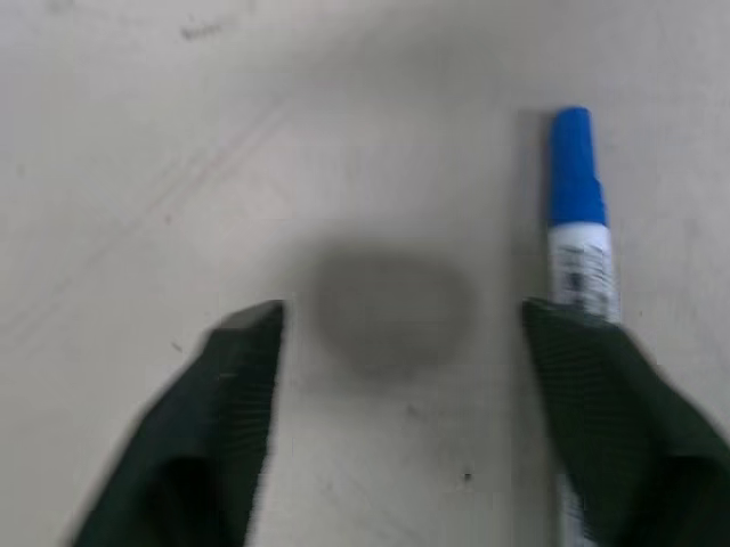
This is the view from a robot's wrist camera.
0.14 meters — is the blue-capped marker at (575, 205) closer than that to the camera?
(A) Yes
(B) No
A
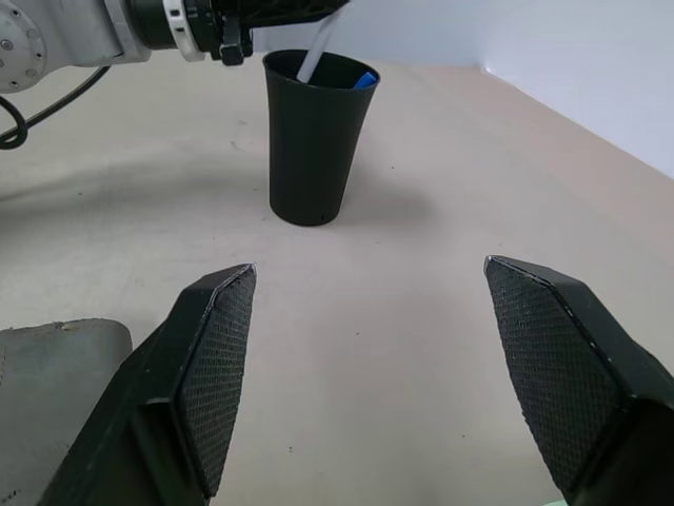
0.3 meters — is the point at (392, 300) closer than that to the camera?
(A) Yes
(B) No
A
